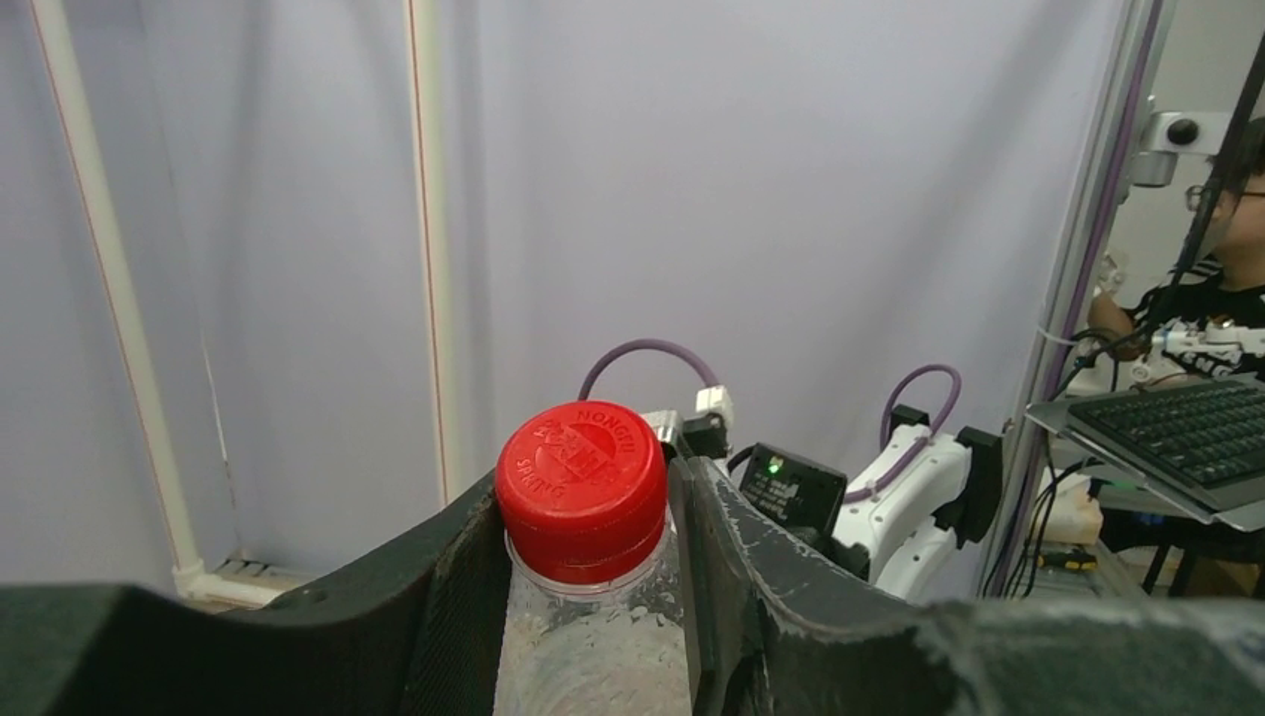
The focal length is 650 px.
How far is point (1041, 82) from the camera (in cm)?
61.1
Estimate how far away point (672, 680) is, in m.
0.132
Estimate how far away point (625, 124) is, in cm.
67.8
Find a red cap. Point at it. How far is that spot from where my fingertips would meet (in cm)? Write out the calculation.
Where the fingertips would meet: pixel (608, 467), depth ≈ 14.8 cm
Red cap: pixel (582, 470), depth ≈ 11.7 cm
Ahead = object depth - fingertip depth = 11.7 - 14.8 = -3.1 cm
Right of the fingertips ≈ -0.3 cm
Down from the fingertips ≈ -0.5 cm
Straight-line distance = sqrt(ahead^2 + right^2 + down^2) = sqrt((-3.1)^2 + (-0.3)^2 + (-0.5)^2) = 3.2 cm
